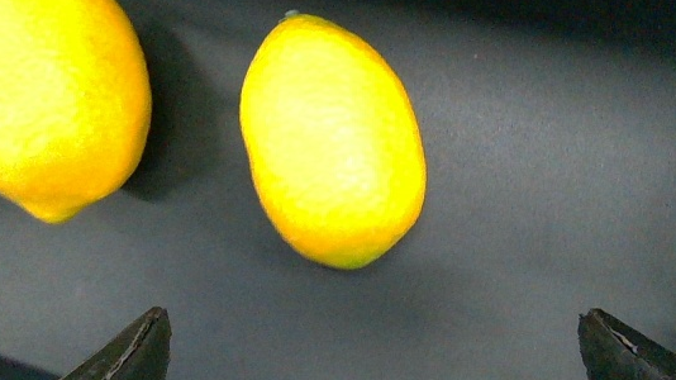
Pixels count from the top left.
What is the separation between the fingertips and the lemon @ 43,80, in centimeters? 12.8
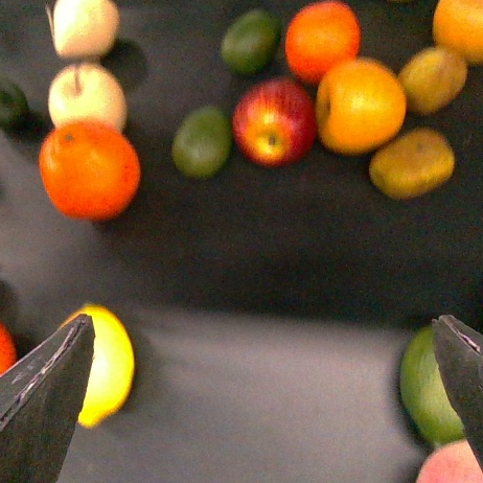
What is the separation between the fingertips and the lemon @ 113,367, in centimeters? 24.8
